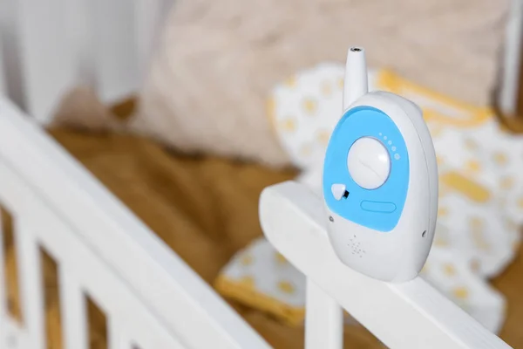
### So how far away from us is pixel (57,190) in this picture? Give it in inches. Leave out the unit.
44.3

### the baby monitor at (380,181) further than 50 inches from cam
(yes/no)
no

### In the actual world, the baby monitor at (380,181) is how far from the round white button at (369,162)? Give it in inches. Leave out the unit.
0.5

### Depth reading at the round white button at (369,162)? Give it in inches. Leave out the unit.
31.2

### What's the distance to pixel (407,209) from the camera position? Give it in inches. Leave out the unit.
31.2

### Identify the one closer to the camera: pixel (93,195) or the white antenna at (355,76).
white antenna at (355,76)

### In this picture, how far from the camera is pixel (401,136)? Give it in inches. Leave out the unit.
30.8

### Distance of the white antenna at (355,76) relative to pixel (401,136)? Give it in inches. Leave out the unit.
2.5

